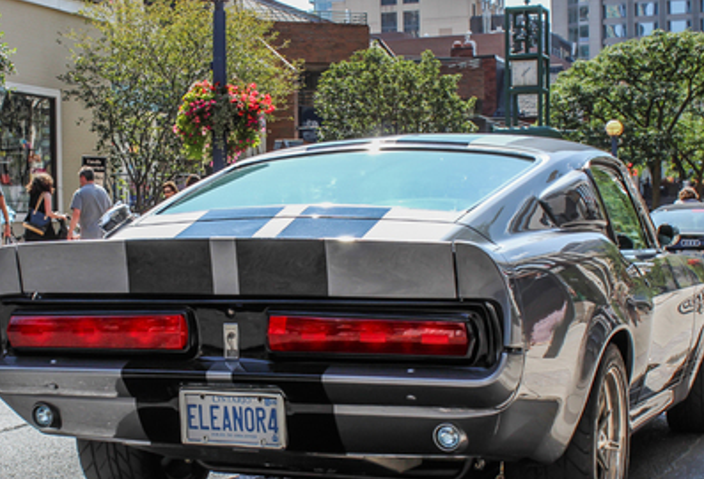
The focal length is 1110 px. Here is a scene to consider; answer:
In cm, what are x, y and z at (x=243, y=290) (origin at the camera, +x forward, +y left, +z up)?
(345, 34, -16)

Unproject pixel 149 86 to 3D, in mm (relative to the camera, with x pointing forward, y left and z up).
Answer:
(23385, 4291, 3259)

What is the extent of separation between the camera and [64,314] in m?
3.70

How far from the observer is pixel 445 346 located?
328 cm

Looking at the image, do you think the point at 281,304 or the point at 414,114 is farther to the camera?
the point at 414,114

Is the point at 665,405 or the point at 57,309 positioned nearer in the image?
the point at 57,309

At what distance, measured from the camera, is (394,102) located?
42445 mm

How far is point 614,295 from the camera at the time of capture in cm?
412

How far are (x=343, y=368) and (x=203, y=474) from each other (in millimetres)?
1505

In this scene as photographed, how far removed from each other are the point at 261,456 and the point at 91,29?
22539 mm

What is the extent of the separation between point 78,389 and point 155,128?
2092 cm

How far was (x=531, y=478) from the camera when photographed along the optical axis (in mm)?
3762

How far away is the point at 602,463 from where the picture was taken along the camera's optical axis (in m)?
3.98

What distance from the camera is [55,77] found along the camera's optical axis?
78.4 feet

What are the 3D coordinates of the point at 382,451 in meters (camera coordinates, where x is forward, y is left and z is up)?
(3.38, -0.09, -0.64)

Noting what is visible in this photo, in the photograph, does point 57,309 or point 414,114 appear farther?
point 414,114

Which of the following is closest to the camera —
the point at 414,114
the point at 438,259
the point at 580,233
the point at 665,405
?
the point at 438,259

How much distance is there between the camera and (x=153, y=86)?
23343mm

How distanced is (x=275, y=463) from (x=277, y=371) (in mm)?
359

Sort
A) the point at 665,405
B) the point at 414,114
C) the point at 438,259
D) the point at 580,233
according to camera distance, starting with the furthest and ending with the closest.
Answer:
1. the point at 414,114
2. the point at 665,405
3. the point at 580,233
4. the point at 438,259

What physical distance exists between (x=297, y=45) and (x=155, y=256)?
45117mm

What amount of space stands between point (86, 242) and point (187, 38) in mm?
20148

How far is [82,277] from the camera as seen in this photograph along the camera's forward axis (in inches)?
144
